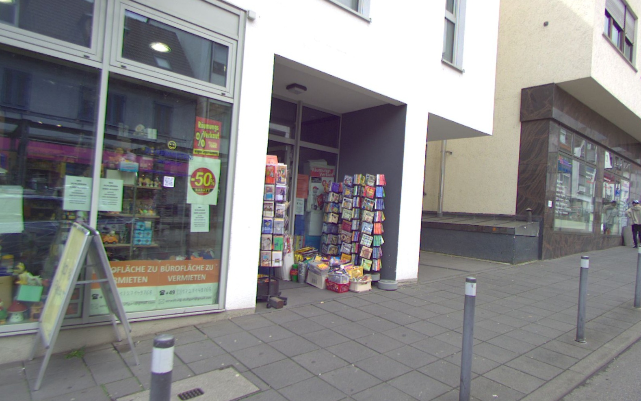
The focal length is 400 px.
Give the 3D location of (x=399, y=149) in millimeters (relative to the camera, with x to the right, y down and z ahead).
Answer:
(1327, -815, 6751)

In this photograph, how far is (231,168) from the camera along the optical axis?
15.2ft

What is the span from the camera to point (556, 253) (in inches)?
420

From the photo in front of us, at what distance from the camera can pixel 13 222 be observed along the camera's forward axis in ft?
21.6

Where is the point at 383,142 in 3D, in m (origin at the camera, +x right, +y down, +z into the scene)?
(1.10, -0.96, 7.03)

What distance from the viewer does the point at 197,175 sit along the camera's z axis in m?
4.41

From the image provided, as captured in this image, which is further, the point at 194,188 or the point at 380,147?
the point at 380,147

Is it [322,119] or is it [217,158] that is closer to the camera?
[217,158]

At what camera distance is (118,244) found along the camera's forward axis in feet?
24.6

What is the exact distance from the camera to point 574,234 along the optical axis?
11418 millimetres

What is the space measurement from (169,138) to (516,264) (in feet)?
26.4

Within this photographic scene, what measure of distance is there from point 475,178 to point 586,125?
351cm

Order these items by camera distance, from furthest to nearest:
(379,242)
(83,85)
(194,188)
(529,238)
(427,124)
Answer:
(529,238), (427,124), (379,242), (194,188), (83,85)

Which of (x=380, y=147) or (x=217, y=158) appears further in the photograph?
(x=380, y=147)

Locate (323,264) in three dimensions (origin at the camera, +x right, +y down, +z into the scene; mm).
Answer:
(46, 966, 6367)

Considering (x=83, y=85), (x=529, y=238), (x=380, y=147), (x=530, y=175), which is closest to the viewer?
(x=83, y=85)

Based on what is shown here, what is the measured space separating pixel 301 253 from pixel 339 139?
2.32 metres

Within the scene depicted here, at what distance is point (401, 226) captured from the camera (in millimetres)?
6705

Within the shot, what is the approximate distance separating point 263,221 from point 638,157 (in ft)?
53.5

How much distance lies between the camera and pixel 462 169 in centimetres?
1218

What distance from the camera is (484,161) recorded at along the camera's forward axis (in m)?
11.6

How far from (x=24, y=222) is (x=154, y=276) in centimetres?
223

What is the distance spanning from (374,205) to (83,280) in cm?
515
